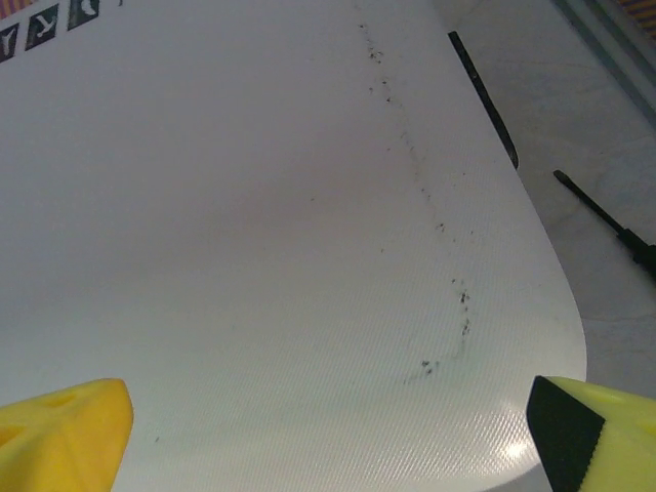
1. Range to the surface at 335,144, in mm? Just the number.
142
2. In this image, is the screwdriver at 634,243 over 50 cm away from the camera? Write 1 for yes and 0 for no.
0
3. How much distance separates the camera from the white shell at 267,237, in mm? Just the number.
139
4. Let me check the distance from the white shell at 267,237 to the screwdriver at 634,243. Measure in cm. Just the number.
26.6
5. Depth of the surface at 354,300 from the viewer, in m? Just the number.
0.125
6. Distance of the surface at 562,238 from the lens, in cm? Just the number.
29.7
